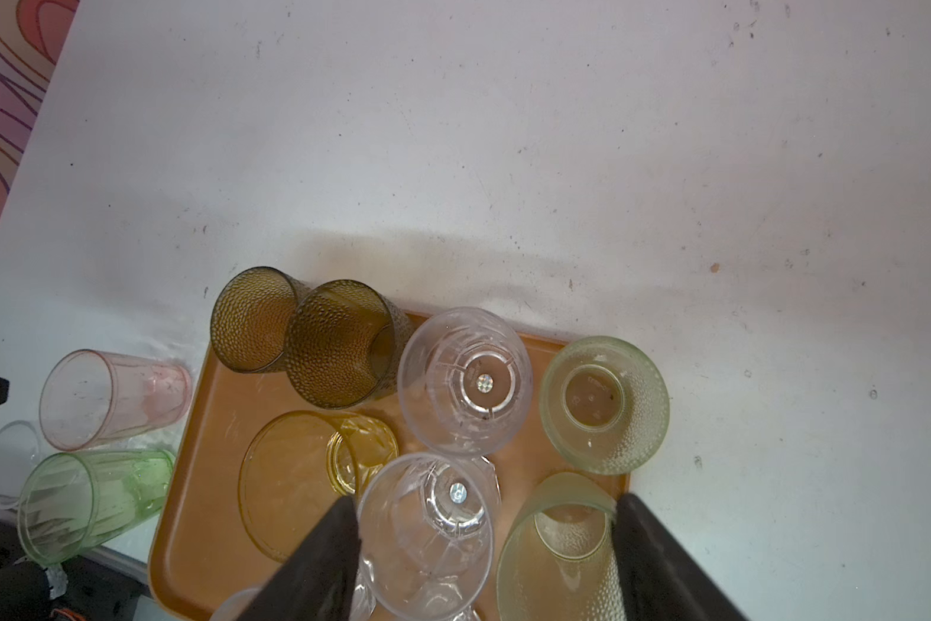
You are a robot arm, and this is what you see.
1. By how much, and which way, is the pale green tumbler seen at <554, 570> off to the side of the gripper?
49 millimetres right
2. How far should the end effector advance along its axis to be level with the pale green tumbler seen at <554, 570>?
approx. 86 millimetres
